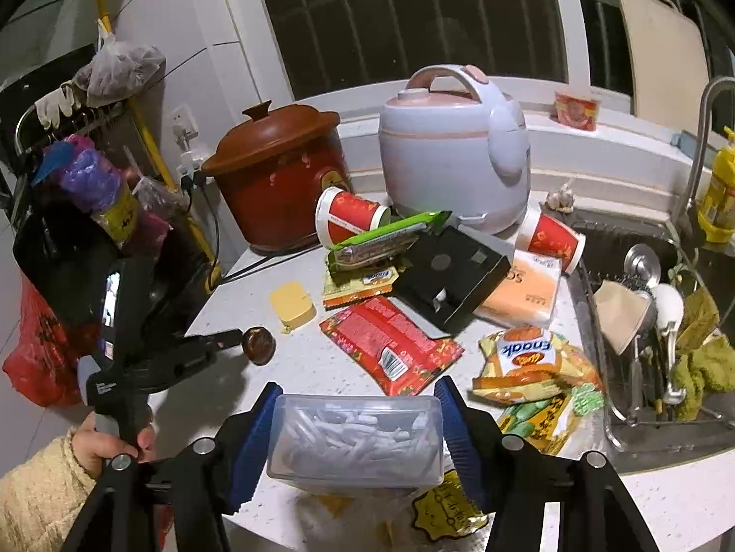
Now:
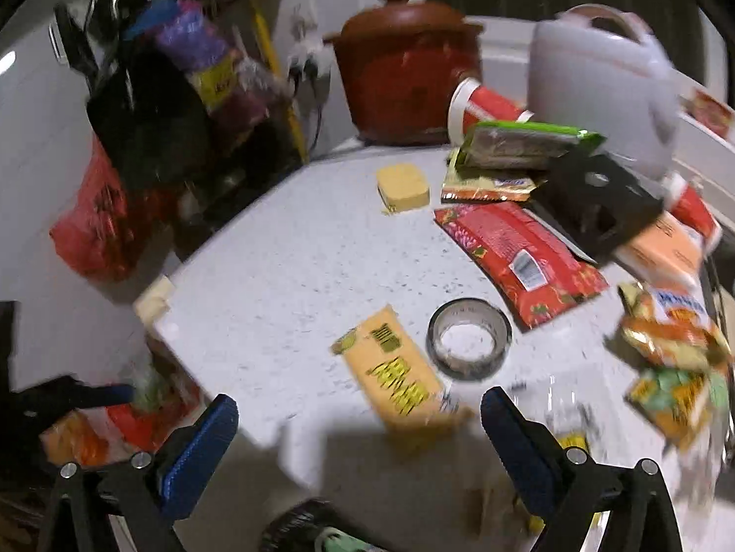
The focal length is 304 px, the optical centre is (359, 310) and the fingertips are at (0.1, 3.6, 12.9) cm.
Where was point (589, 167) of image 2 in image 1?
[436, 250]
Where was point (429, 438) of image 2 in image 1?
[345, 499]
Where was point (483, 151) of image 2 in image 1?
[347, 262]
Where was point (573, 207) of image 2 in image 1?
[423, 295]
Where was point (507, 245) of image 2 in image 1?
[375, 345]
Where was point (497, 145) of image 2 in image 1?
[356, 256]
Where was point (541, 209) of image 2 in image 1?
[402, 299]
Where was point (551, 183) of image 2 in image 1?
[406, 276]
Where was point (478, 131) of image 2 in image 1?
[337, 252]
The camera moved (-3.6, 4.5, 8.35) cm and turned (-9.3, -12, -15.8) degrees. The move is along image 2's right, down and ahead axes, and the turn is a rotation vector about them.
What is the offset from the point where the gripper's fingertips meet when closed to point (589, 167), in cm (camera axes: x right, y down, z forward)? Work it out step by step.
In image 1: (436, 250)
Lens distortion: too large to triangulate
Depth by eye: about 17.3 cm
Right of the camera: about 18.8 cm
Down from the camera: about -11.6 cm
Offset = (right, down, depth) - fingertips = (18.8, -11.6, 17.3) - (0.1, 3.6, 12.9) = (18.7, -15.2, 4.4) cm
Would the fingertips close on that exact spot? no
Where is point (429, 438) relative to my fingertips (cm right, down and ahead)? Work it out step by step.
In image 1: (345, 499)
Lens distortion: too large to triangulate
Depth by eye: about 14.5 cm
Right of the camera: about 3.6 cm
Down from the camera: about 6.7 cm
Offset = (right, down, depth) - fingertips = (3.6, 6.7, 14.5) - (0.1, 3.6, 12.9) = (3.5, 3.1, 1.6) cm
Would the fingertips close on that exact spot? no
